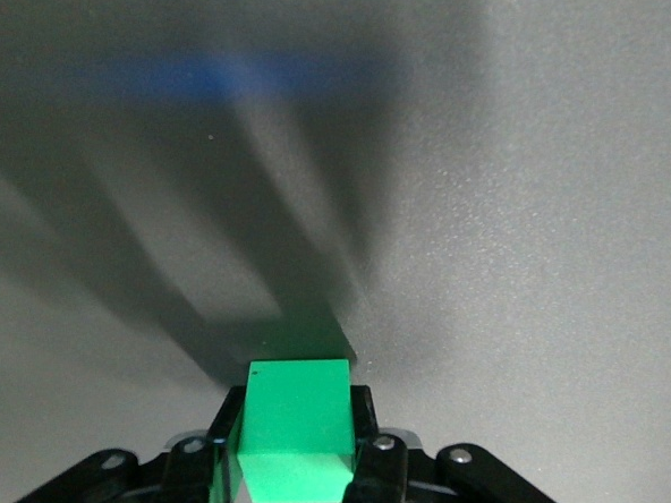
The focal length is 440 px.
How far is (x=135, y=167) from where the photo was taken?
4.15 inches

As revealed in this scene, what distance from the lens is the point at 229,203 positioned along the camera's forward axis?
0.113m

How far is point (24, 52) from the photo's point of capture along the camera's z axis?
0.089m

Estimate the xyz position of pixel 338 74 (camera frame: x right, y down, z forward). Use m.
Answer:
(0.001, -0.038, 0.095)

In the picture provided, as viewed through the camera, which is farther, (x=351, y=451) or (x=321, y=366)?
(x=321, y=366)

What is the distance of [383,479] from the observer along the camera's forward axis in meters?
0.096

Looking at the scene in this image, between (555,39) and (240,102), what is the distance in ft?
0.222

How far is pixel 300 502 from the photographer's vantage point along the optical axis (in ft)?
0.466

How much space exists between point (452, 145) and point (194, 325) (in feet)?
0.308

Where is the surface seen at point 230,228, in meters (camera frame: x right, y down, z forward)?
(-0.028, -0.006, 0.117)

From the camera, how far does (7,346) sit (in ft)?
0.461

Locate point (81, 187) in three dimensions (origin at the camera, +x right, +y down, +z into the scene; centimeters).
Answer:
(-6.3, -1.6, 10.8)

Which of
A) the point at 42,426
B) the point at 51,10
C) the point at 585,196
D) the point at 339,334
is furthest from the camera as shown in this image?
the point at 42,426

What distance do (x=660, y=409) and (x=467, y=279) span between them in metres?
0.121

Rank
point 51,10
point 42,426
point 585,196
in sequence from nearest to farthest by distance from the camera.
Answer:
point 51,10
point 585,196
point 42,426

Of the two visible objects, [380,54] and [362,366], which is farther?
[362,366]

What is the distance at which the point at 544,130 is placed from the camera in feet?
0.342

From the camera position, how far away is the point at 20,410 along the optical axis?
0.533 feet

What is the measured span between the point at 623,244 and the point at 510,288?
33 millimetres

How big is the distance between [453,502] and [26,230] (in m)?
0.129

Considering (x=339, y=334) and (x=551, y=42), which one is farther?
(x=339, y=334)

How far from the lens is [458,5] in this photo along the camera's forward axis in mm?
88

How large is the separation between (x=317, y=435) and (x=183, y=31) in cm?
11.1
